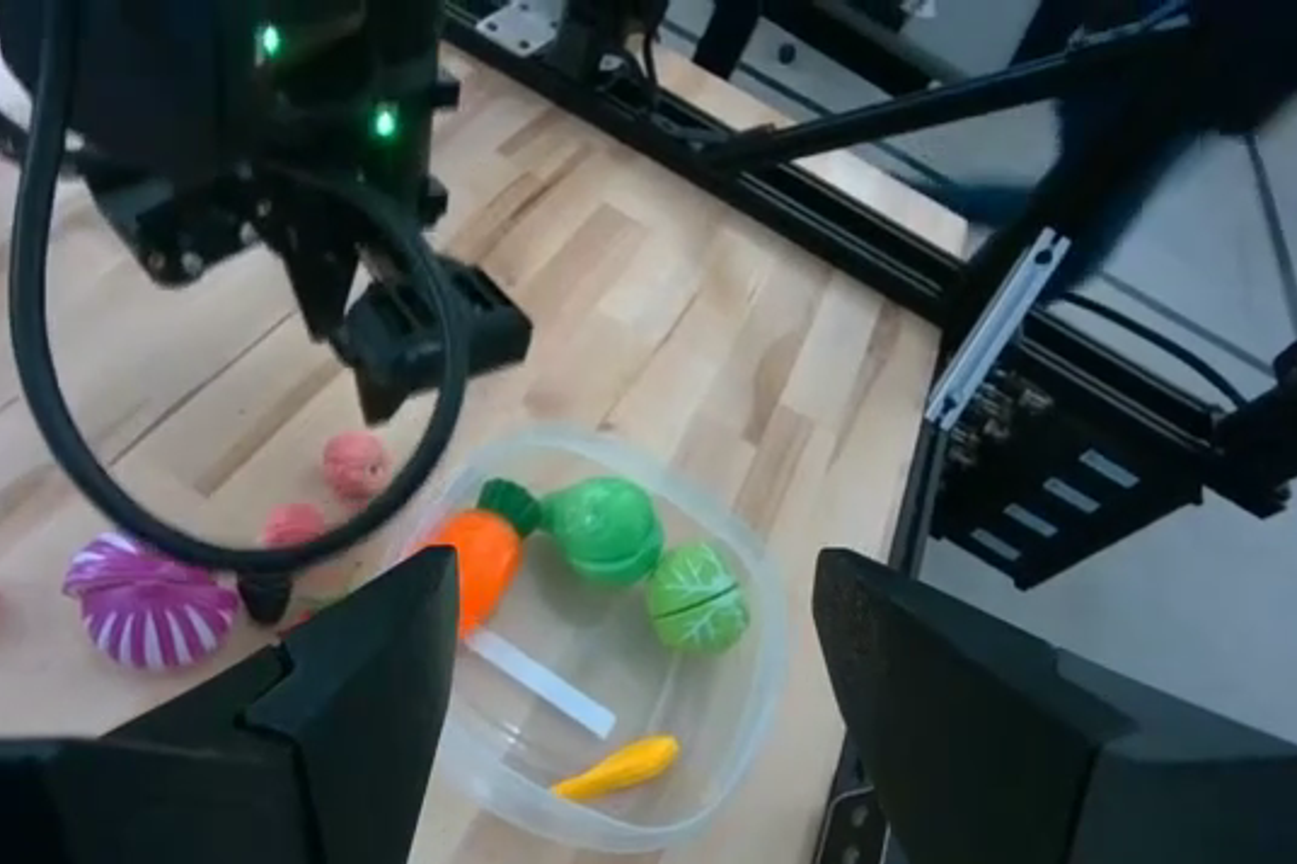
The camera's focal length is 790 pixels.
If the camera image is displayed rotated a half-turn, which side, left or right, would the orange carrot at pixel x=490, y=528 be on relative to the green ball at pixel x=698, y=608?
A) left
B) right
=> B
After turning this image a quarter turn clockwise, is the green ball at pixel x=698, y=608 above or below the orange carrot at pixel x=490, y=528?
A) below
B) above
=> A
